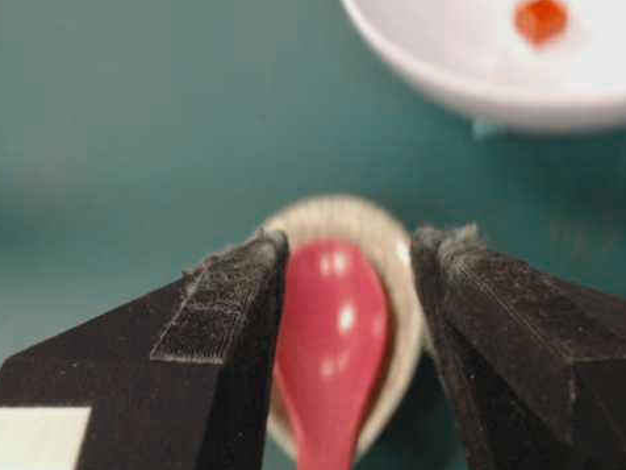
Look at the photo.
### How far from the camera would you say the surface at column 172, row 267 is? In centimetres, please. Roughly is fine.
31 cm

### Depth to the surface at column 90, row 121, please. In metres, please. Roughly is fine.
0.36 m

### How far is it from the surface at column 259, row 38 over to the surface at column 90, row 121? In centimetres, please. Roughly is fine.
8 cm

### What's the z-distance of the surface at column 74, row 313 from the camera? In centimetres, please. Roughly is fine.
31 cm

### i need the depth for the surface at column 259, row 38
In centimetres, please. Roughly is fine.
37 cm

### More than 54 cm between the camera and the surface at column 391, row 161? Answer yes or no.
No

